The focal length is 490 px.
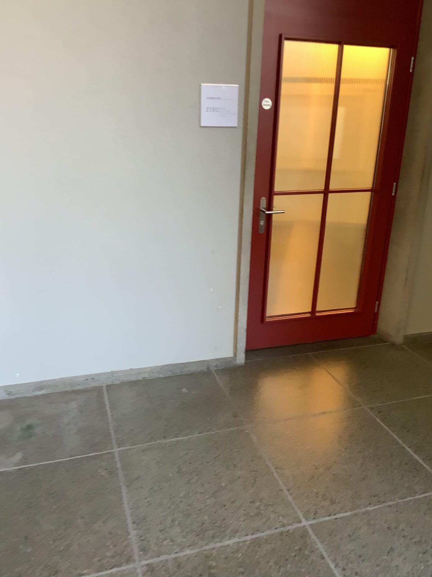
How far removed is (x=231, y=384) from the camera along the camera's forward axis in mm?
3020

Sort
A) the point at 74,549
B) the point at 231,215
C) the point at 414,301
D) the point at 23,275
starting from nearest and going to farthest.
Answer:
the point at 74,549
the point at 23,275
the point at 231,215
the point at 414,301

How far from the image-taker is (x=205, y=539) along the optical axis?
6.33 feet

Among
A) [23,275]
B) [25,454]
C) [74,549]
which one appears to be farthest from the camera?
[23,275]

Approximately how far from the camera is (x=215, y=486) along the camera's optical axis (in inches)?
86.4

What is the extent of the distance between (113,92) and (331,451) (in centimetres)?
210

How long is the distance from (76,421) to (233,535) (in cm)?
108

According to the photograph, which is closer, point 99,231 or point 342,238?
point 99,231

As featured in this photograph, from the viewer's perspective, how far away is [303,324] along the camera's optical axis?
3528 mm

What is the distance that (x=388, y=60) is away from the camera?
3.02m

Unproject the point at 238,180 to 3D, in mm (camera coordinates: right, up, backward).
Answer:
(134, 640, -2918)

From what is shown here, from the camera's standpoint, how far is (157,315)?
298cm

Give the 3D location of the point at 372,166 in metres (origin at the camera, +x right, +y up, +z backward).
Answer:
(1.05, 0.81, -3.29)

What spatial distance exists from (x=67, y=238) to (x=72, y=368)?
79cm

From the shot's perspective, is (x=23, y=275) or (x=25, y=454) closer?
(x=25, y=454)

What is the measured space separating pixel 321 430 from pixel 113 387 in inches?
48.5

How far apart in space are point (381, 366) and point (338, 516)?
1.42m

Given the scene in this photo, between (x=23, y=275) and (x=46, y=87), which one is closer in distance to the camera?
(x=46, y=87)

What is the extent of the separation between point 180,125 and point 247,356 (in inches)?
62.0

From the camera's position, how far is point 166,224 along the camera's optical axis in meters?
2.81

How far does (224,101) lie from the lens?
2.66 m

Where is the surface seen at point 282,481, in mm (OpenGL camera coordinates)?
(301, -874, -2230)

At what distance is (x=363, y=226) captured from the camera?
3449 millimetres
